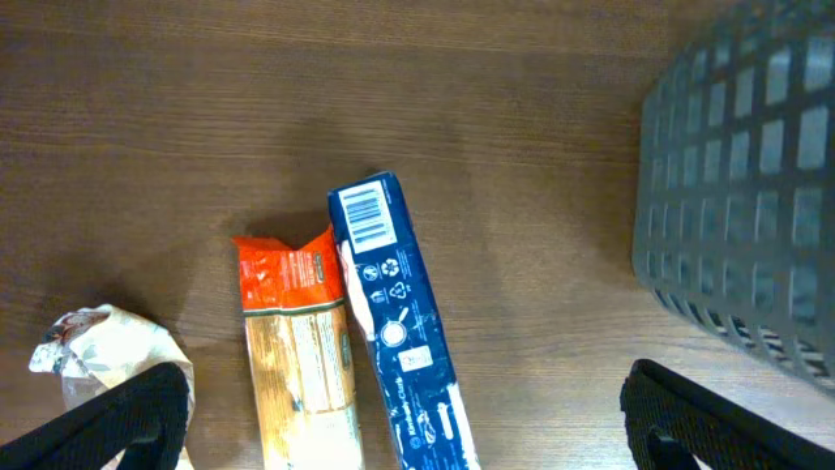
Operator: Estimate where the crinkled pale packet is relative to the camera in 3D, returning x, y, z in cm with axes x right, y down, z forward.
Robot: (-22.8, 7.9, 30.2)
